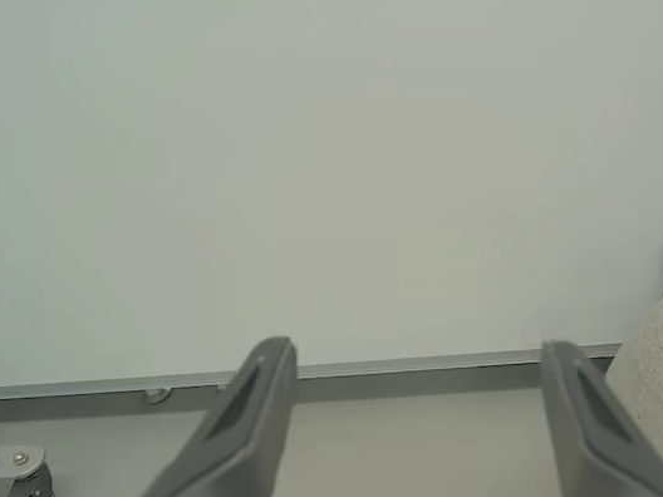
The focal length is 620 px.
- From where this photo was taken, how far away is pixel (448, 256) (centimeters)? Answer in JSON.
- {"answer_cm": 65.9}
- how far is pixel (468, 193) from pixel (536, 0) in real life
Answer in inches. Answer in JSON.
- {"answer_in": 7.3}
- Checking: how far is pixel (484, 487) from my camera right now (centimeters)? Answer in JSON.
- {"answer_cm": 64.2}
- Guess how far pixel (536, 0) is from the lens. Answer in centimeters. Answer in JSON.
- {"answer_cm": 53.2}
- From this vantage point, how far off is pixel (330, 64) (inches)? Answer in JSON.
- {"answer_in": 22.8}
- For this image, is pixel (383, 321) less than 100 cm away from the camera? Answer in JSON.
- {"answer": true}
